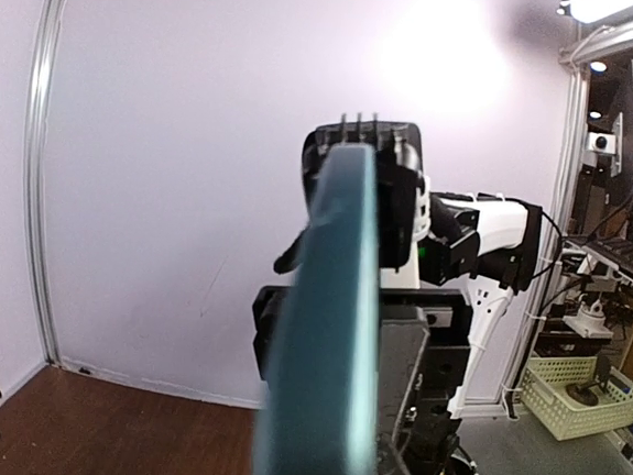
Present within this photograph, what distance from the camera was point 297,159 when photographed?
0.610 meters

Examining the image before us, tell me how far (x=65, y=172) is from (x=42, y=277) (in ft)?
0.759

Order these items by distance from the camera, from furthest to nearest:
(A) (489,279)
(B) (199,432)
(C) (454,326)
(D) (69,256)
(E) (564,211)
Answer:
1. (D) (69,256)
2. (E) (564,211)
3. (B) (199,432)
4. (A) (489,279)
5. (C) (454,326)

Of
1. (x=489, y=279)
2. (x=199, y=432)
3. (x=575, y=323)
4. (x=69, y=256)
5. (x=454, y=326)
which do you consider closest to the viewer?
(x=454, y=326)

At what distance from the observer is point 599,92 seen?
1.722 feet

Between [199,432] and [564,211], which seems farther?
[564,211]

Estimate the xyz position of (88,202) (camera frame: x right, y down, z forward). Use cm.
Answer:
(-44.7, -7.3, 63.3)

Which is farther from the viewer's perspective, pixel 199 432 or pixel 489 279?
pixel 199 432

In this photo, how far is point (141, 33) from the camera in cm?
57.1

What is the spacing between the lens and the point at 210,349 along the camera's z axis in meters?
0.682

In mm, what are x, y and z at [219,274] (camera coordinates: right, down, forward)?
(-176, 65, 653)

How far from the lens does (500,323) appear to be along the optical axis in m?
0.643

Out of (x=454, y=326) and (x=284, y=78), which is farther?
(x=284, y=78)

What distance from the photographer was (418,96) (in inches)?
22.79

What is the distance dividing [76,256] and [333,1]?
687 millimetres

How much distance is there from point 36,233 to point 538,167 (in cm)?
100.1

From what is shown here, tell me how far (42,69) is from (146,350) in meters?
0.624

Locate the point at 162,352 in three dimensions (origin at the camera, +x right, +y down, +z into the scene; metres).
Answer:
(-0.318, 0.230, 0.688)

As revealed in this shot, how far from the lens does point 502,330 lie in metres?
0.645

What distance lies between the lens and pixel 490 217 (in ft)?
1.082

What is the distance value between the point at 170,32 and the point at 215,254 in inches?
16.50

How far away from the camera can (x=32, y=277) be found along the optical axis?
63.0cm

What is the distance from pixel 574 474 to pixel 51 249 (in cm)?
110.9
